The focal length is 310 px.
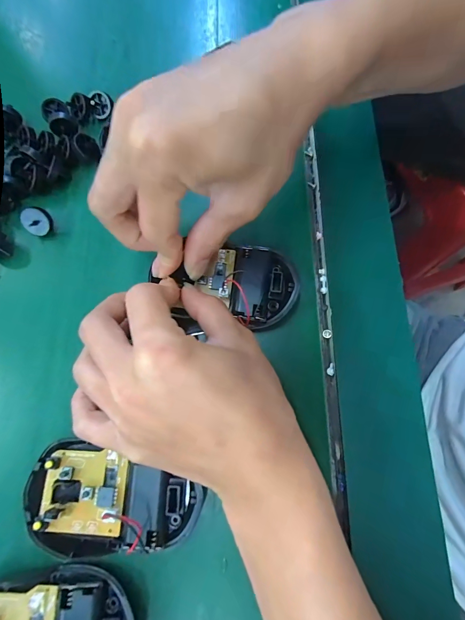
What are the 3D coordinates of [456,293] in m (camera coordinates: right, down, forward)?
(0.740, -0.056, 1.026)

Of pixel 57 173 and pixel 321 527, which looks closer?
pixel 321 527

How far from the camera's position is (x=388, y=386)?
0.642 ft

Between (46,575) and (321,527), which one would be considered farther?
(46,575)

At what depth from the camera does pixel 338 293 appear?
0.222m

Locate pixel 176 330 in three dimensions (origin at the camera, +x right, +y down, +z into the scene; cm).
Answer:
(-2.5, 0.9, 13.8)

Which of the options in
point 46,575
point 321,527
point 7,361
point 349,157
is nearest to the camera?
point 321,527

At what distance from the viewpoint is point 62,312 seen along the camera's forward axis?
215 mm

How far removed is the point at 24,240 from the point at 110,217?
113 millimetres

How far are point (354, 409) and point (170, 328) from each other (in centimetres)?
12.7

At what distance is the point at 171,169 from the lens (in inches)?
4.96

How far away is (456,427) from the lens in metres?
0.269

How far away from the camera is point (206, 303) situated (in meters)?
0.179

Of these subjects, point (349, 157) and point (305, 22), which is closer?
point (305, 22)

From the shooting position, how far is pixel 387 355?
0.670 ft

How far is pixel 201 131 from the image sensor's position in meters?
0.121

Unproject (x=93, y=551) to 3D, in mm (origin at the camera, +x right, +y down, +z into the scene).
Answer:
(-75, 131, 168)

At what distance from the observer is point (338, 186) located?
234 mm

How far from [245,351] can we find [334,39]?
141 mm

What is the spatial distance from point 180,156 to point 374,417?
0.177 metres

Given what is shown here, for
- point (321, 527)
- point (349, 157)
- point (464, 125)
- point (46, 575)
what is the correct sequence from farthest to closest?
point (464, 125)
point (349, 157)
point (46, 575)
point (321, 527)

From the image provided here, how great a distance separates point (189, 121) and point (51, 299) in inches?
6.43

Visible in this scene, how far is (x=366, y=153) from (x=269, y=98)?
139mm
